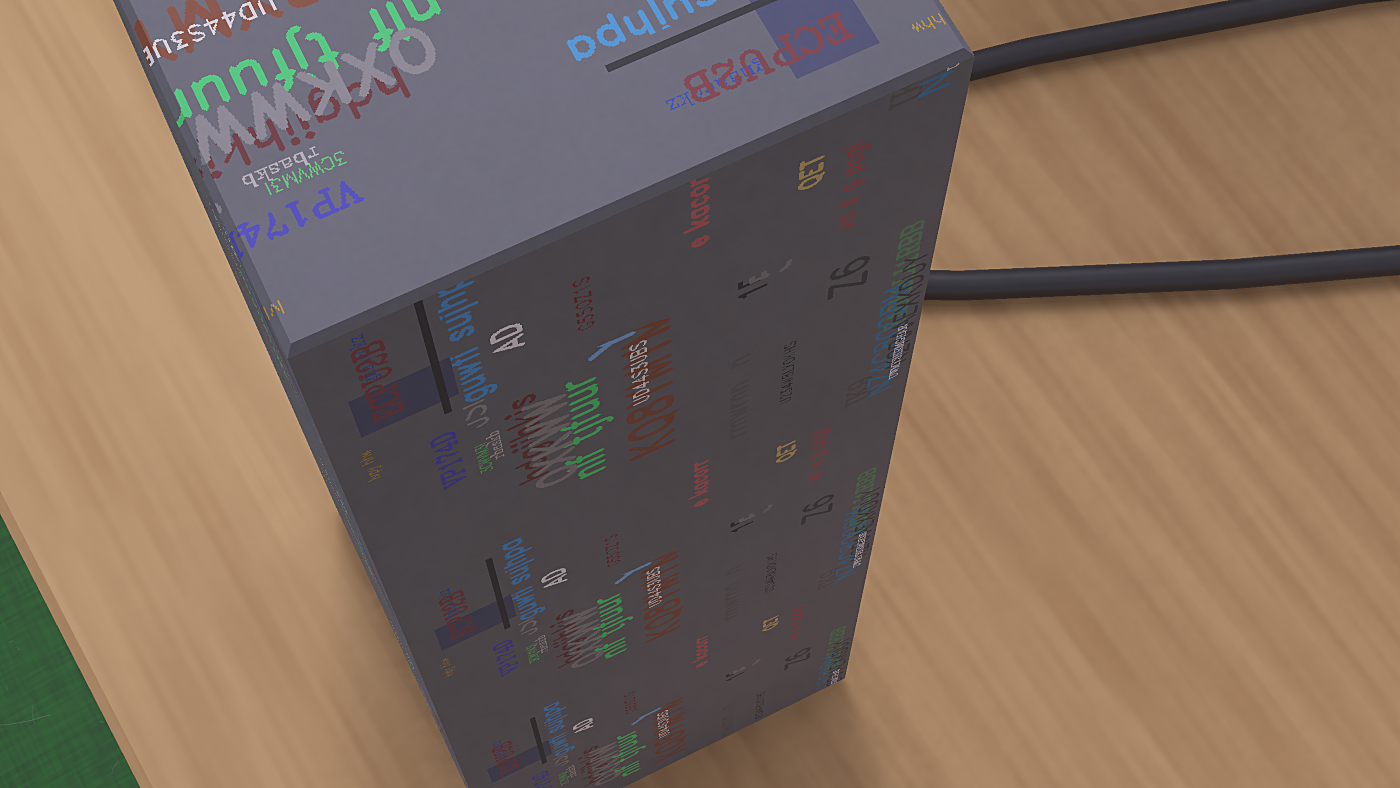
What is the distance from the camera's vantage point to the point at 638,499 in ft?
0.825

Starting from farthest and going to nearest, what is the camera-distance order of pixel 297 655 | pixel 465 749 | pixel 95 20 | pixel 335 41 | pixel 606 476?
pixel 95 20
pixel 297 655
pixel 465 749
pixel 606 476
pixel 335 41

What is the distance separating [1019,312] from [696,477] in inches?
6.42

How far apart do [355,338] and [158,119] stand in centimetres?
25.2

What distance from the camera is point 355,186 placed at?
188 millimetres

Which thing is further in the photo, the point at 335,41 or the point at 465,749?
the point at 465,749

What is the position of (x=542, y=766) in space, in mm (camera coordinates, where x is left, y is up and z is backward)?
(24, -57, -332)

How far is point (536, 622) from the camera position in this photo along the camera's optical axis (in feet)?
0.893

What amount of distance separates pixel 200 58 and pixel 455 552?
0.221 feet

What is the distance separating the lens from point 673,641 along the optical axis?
30.7 centimetres

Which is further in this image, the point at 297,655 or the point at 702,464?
the point at 297,655

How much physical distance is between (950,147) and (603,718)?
0.142 m

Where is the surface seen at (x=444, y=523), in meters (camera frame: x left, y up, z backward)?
(0.027, -0.014, -0.230)

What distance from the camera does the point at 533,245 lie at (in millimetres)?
187

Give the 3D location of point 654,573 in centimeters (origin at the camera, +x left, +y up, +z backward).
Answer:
(0.6, -2.3, -27.7)

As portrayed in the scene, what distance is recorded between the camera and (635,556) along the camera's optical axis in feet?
0.880

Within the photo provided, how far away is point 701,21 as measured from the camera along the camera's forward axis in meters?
0.195

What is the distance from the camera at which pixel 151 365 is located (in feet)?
1.312

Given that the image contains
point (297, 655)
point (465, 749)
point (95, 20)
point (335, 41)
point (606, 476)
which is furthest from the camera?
point (95, 20)

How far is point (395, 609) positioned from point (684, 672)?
8.7 cm

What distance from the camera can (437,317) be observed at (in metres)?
0.189

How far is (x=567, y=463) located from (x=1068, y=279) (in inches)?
7.46

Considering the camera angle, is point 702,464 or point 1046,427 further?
point 1046,427
